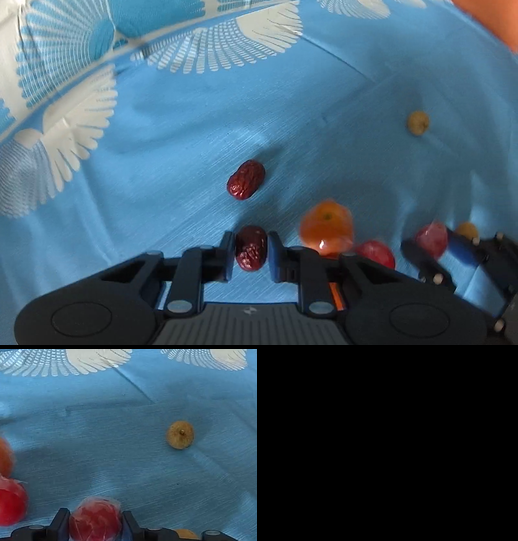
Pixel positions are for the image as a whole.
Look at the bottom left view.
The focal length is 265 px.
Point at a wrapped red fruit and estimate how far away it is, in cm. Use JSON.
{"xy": [95, 526], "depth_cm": 12.1}
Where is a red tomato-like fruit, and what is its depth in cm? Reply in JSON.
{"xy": [6, 502], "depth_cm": 14.7}
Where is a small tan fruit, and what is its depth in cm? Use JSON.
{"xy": [180, 434], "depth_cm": 22.7}
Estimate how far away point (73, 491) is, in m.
0.182
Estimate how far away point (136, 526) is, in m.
0.111
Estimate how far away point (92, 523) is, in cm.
12.1
